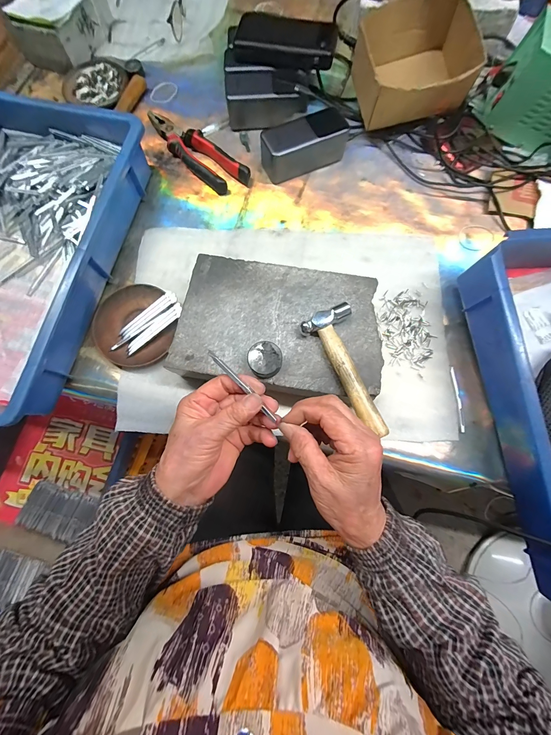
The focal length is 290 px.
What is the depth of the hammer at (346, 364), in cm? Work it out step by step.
Edges: (340, 303), (381, 438)
True span across the line of sight ~ 15.6 cm
Apparent span = sqrt((381 - 340)**2 + (438 - 303)**2) = 141 px
Depth = focal length * true span / apparent span = 290 * 15.6 / 141 = 32.1 cm
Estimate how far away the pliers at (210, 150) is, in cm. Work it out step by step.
Edges: (148, 111), (247, 187)
True span across the line of sight ~ 20.3 cm
Apparent span = sqrt((247 - 148)**2 + (187 - 111)**2) = 125 px
Depth = focal length * true span / apparent span = 290 * 20.3 / 125 = 47.1 cm
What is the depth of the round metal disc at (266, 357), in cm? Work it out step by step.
Edges: (264, 340), (264, 379)
True span across the line of sight ~ 4.4 cm
Apparent span = 379 - 340 = 39 px
Depth = focal length * true span / apparent span = 290 * 4.4 / 39 = 32.7 cm
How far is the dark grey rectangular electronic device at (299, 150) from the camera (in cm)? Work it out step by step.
Edges: (261, 160), (348, 130)
True span across the line of sight ~ 14.5 cm
Apparent span = sqrt((348 - 261)**2 + (160 - 130)**2) = 92 px
Depth = focal length * true span / apparent span = 290 * 14.5 / 92 = 45.7 cm
